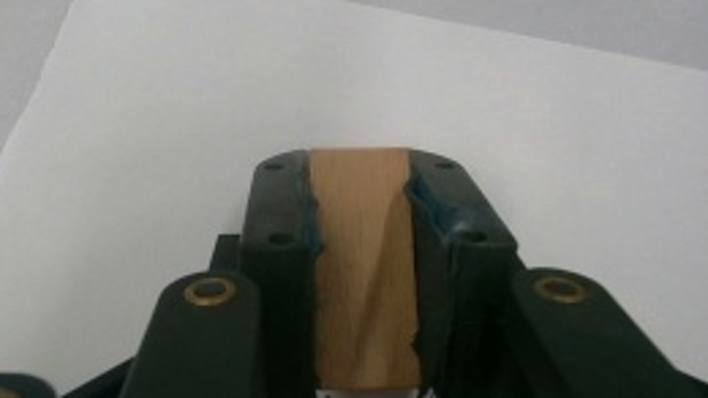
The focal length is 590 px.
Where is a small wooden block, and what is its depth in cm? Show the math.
Location: (366, 276)
Edge pixels: (361, 152), (368, 389)
Size in pixels = sqrt((368 - 361)^2 + (389 - 152)^2) = 237 px
Actual size ≈ 3.8 cm
Depth = focal length * actual size / size in pixels = 590 * 3.8 / 237 = 9.5 cm
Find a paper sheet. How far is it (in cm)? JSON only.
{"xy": [211, 72], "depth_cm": 11.7}
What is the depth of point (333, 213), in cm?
9.5
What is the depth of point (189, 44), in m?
0.12
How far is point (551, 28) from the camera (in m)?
0.12
